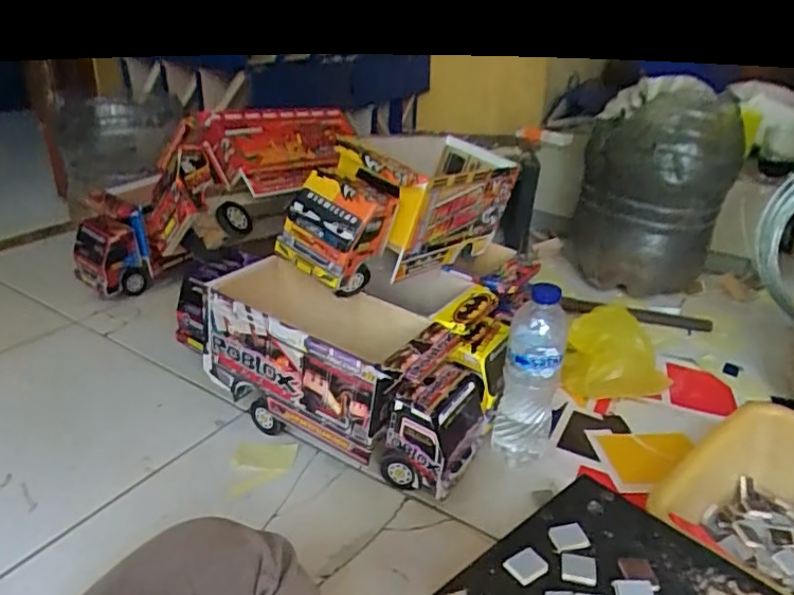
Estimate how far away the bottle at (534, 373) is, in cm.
72.4
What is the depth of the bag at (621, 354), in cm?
88.5
